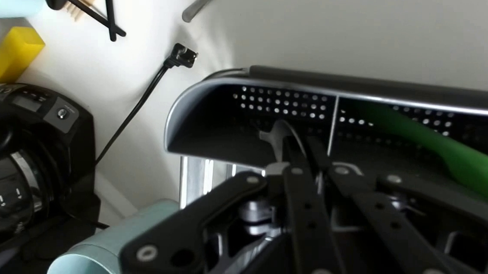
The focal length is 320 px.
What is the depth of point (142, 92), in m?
0.38
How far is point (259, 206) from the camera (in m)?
0.12
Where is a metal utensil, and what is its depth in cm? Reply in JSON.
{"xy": [189, 12], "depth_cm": 34.3}
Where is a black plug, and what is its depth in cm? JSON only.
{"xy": [182, 57], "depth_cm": 32.9}
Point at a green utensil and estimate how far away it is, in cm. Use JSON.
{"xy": [479, 172], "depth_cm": 19.0}
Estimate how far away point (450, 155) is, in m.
0.21
